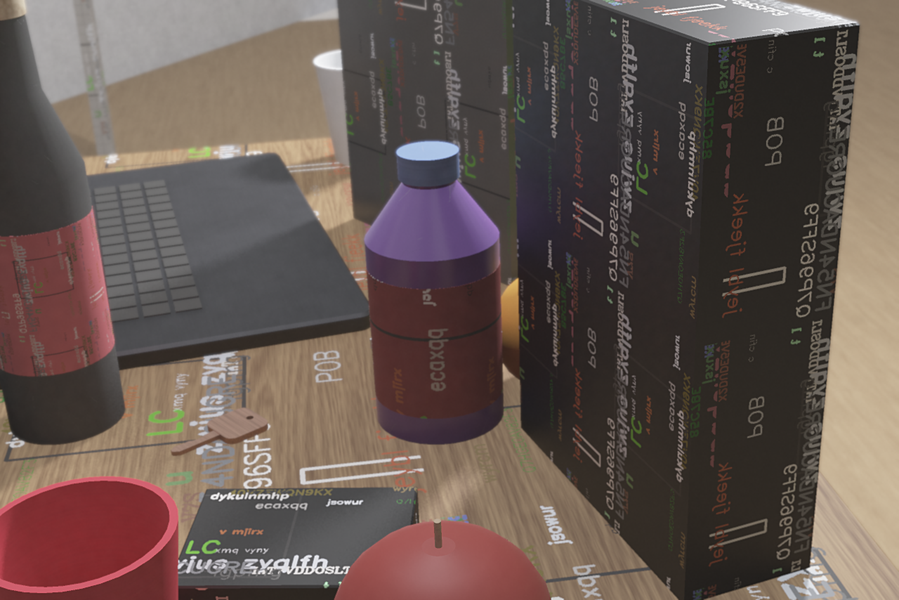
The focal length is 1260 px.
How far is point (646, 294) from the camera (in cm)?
48.7
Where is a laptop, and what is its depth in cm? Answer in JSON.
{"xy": [217, 261], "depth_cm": 83.8}
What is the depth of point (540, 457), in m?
0.617
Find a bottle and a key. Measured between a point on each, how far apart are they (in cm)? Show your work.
Bottle: pixel (435, 304), depth ≈ 60.0 cm
Key: pixel (227, 430), depth ≈ 64.7 cm
Difference across the image ≈ 12.5 cm
Depth difference = 64.7 − 60.0 = 4.7 cm
Total distance = √(difference across the image² + depth difference²) = √(12.5² + 4.7²) = 13.4 cm
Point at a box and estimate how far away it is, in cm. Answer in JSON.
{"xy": [286, 539], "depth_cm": 51.2}
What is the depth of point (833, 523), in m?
0.556
